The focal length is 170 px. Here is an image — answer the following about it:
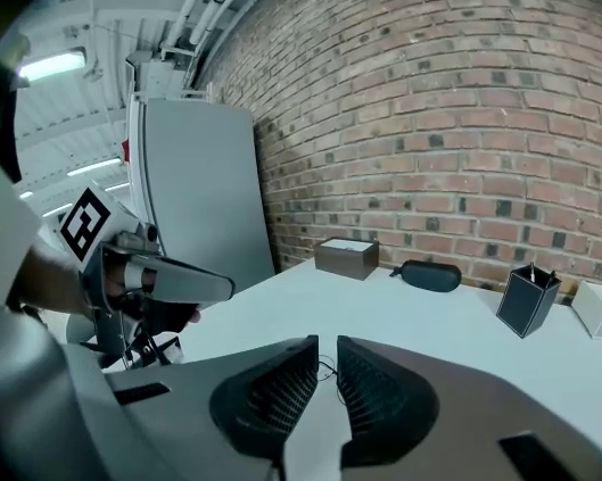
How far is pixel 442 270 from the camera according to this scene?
347 millimetres

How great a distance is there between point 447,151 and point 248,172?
31.25 inches

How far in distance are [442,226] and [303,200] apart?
553 mm

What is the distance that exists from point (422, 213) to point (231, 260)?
0.788m

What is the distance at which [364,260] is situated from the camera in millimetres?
486

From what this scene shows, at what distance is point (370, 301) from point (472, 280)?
32.6 cm

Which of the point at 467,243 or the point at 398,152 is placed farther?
the point at 398,152

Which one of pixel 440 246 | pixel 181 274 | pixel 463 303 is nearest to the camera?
pixel 181 274

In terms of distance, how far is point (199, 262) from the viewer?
689 mm

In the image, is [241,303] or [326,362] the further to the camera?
[241,303]

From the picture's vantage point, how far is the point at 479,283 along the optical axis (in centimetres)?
33.1

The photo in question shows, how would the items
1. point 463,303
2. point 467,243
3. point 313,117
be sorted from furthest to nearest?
point 313,117 → point 467,243 → point 463,303

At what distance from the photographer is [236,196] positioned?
0.777 m

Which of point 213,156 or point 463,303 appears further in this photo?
point 213,156

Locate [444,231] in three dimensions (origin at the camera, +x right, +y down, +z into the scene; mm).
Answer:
(401, -32, 389)

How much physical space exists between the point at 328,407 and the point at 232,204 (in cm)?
79.5

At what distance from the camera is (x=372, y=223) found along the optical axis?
21.74 inches

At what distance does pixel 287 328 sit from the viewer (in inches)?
14.13

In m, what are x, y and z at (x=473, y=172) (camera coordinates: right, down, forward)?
(0.428, -0.186, 0.296)

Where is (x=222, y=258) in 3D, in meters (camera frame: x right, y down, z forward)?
(-0.358, 0.079, 0.759)

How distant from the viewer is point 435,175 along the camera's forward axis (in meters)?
0.373

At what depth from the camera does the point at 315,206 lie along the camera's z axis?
0.720 metres

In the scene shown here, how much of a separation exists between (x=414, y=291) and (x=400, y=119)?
495 mm
